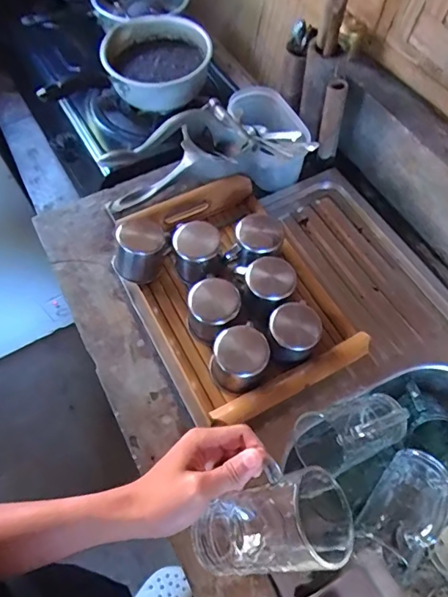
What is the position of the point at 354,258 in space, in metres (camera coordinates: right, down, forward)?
(0.197, -0.060, 0.695)

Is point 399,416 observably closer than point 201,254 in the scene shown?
Yes

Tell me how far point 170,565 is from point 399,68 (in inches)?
49.37

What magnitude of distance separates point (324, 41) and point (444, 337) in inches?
17.37

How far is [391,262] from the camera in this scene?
687mm

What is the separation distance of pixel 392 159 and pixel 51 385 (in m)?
1.259

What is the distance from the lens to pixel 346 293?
0.662 metres

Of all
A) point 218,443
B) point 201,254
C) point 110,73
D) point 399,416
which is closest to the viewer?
point 218,443

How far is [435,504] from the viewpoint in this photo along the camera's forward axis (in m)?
0.514

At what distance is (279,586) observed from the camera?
18.89 inches

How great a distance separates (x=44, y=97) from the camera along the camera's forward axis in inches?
28.40

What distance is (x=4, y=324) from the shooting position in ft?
4.748

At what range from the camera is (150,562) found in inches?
48.91

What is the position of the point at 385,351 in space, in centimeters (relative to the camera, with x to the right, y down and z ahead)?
(21.6, 7.1, 61.7)

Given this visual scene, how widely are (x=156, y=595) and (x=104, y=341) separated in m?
0.883

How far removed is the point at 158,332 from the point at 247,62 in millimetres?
686

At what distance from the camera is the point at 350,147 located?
2.576ft

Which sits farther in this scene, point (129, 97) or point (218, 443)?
point (129, 97)

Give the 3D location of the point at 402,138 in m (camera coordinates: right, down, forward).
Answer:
(0.259, -0.232, 0.670)

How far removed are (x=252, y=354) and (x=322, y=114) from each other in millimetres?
413

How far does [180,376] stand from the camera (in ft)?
1.954

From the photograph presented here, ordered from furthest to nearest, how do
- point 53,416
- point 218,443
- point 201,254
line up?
point 53,416 > point 201,254 > point 218,443

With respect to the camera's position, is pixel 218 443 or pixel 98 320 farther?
pixel 98 320
